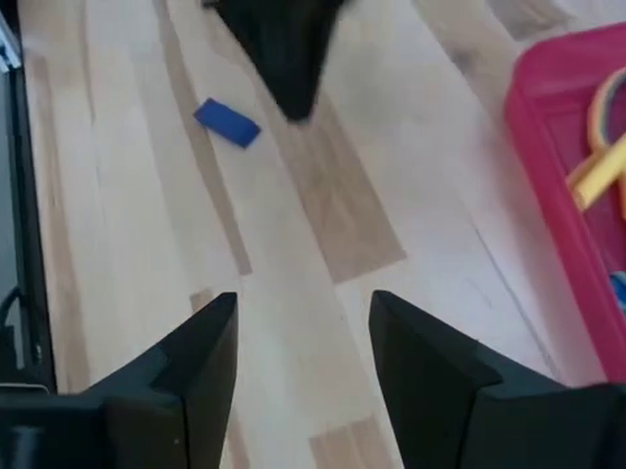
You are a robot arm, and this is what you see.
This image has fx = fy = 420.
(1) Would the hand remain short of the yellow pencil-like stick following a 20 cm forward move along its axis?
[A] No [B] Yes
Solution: A
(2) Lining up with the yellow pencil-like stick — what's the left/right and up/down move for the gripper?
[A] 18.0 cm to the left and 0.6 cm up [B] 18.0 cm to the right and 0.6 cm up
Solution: B
